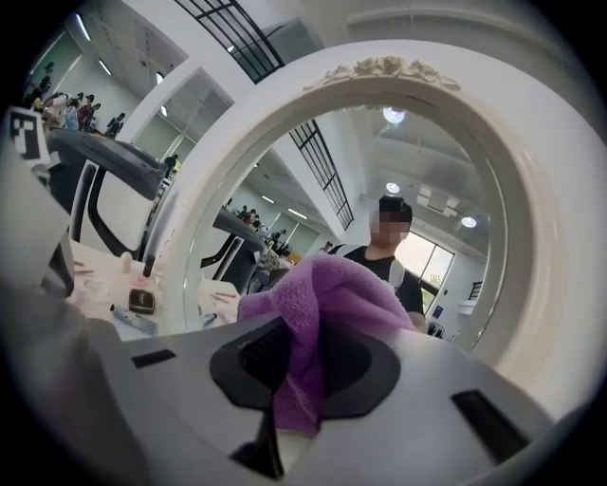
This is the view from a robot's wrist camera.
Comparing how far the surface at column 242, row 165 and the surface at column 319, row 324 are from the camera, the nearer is the surface at column 319, row 324.
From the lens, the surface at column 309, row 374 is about 8.9 cm away.
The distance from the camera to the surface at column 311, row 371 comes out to 8.9 cm.
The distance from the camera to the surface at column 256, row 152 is 30.8 cm.
